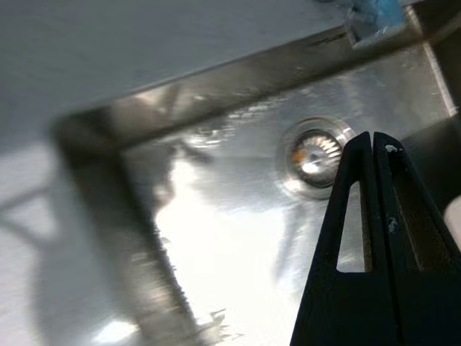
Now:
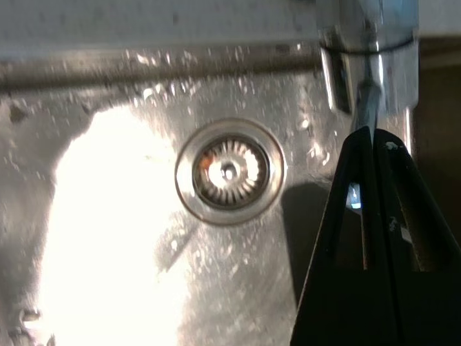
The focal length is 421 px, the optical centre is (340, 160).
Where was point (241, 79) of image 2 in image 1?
[305, 88]
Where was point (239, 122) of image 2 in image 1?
[311, 121]
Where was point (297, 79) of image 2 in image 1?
[344, 77]
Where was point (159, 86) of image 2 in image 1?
[250, 110]
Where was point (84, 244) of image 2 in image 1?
[229, 237]
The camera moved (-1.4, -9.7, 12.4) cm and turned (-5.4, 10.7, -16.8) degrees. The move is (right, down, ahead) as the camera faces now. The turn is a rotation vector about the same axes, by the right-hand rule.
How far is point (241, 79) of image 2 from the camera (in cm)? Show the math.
Same point in image 1: (305, 88)
Lens distortion: small
Corrected for the turn = (305, 88) rotated by (5.4, -10.7, 16.8) degrees = (253, 25)
Shift in y = 25 − 79 = -54 px
Pixels from centre = 25 − 160 = -135 px
Depth = (focal length × move down − pixels from centre × move ahead) / shift = (421 × (-9.7) − (-135) × 12.4) / (-54) = (-4083.7 − (-1674)) / (-54) = -2409.7 / (-54) = 44.6 cm
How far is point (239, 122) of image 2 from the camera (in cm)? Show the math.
Same point in image 1: (311, 121)
Lens distortion: small
Corrected for the turn = (311, 121) rotated by (5.4, -10.7, 16.8) degrees = (249, 60)
Shift in y = 60 − 122 = -62 px
Pixels from centre = 60 − 160 = -100 px
Depth = (focal length × move down − pixels from centre × move ahead) / shift = (421 × (-9.7) − (-100) × 12.4) / (-62) = (-4083.7 − (-1240)) / (-62) = -2843.7 / (-62) = 45.9 cm
